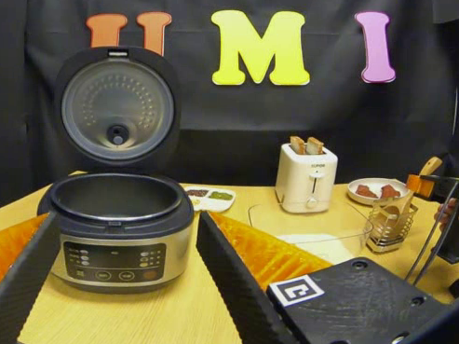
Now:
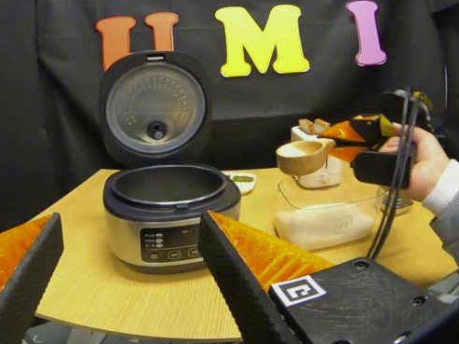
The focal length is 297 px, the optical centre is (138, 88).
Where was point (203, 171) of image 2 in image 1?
[160, 184]
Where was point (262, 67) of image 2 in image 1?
[257, 77]
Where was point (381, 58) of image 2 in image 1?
[389, 75]
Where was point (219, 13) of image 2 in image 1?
[215, 16]
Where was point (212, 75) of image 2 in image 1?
[197, 80]
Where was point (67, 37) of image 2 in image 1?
[57, 32]
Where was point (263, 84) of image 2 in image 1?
[256, 95]
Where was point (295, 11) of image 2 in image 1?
[298, 19]
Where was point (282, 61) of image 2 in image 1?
[280, 71]
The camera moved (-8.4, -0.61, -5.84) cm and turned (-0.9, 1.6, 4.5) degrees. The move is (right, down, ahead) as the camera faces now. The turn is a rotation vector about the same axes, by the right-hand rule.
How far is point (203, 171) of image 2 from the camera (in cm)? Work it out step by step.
Match in image 1: (160, 184)
Lens distortion: too large to triangulate
Estimated depth ≈ 53.2 cm
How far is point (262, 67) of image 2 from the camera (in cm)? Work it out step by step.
Match in image 1: (257, 77)
Lens distortion: too large to triangulate
Estimated depth ≈ 105.6 cm
